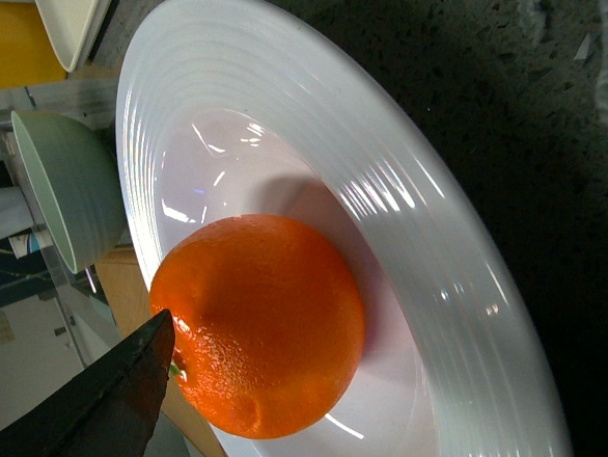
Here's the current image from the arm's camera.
If you measured straight from the point at 493,48 to the point at 236,301 with a ruler, what would you get? Report lengths in cm. No need to be exact. Answer in a sentence.
=> The straight-line distance between the point at 493,48 and the point at 236,301 is 8 cm.
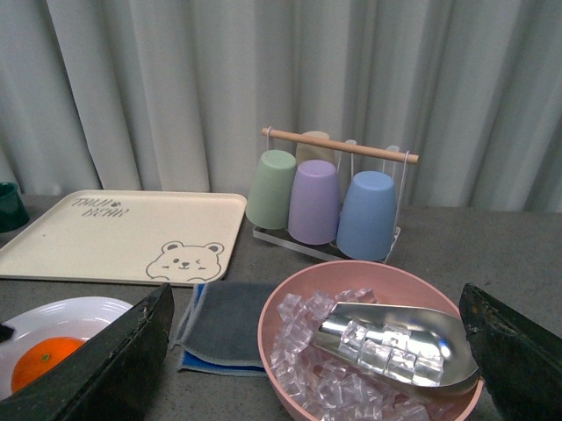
If you measured straight from the point at 388,303 to the point at 313,360 with a ruler, what would you get? Report lengths in cm. No need to be exact. Answer in a sentence.
=> The straight-line distance between the point at 388,303 and the point at 313,360 is 12 cm.
